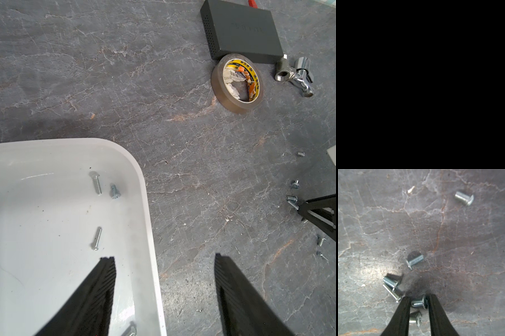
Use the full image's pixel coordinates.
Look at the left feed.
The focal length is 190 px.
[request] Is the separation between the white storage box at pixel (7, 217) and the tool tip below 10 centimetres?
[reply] No
